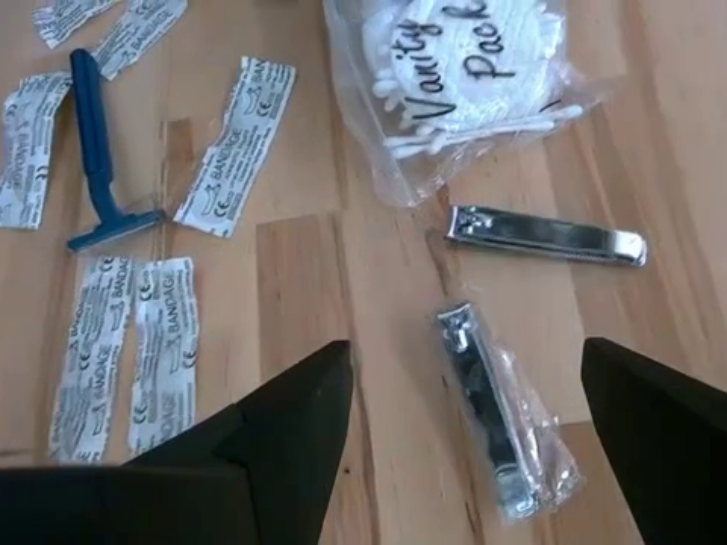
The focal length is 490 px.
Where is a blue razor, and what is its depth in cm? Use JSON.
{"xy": [121, 224], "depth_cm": 21.5}
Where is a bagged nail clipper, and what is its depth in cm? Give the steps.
Pixel: (538, 479)
Opposite edges: (472, 304), (547, 510)
Span in the image = sqrt((547 - 472)^2 + (510 - 304)^2) = 219 px
Actual span: about 7.9 cm
Depth = focal length * actual span / span in the image = 490 * 7.9 / 219 = 17.7 cm
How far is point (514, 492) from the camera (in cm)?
17.3
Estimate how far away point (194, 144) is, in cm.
23.5
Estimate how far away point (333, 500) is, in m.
0.185
